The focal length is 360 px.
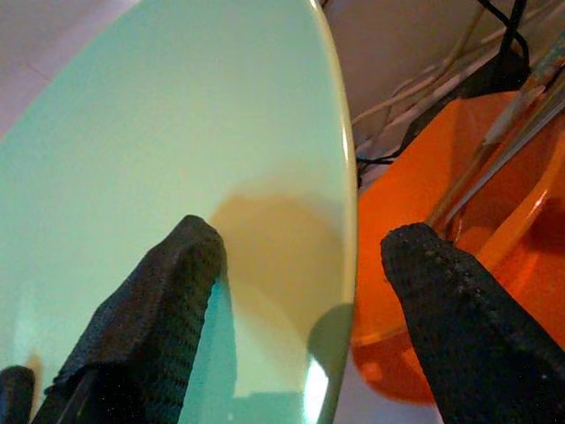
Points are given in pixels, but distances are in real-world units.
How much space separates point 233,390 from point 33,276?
0.12m

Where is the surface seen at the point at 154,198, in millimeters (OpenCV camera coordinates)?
(-47, -4, 133)

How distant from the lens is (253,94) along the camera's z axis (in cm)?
11.4

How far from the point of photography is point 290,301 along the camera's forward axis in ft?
0.29

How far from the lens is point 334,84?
0.305 ft

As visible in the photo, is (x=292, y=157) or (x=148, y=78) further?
(x=148, y=78)

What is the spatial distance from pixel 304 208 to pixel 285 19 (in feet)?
0.19

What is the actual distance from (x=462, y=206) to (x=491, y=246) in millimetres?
76

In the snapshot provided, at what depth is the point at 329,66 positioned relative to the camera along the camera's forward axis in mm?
95

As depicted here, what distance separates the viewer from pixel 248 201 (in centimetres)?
10.8

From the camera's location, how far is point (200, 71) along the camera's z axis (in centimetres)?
12.9

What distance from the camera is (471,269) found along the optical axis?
72mm

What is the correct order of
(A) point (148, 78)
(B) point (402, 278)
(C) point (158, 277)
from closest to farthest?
(C) point (158, 277) → (B) point (402, 278) → (A) point (148, 78)

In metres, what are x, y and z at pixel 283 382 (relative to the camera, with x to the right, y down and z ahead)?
(0.001, 0.041, 0.084)

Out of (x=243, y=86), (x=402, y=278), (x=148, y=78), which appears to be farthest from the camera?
(x=148, y=78)

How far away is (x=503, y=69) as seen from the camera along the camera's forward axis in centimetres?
30.6

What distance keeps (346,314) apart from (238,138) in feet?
0.22

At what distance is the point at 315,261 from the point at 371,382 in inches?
7.05

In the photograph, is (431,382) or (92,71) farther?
(92,71)

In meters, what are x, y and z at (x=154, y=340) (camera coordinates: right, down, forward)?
(-0.022, 0.023, 0.062)

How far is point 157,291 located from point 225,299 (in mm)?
38

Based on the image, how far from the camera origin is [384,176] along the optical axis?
31.2 cm
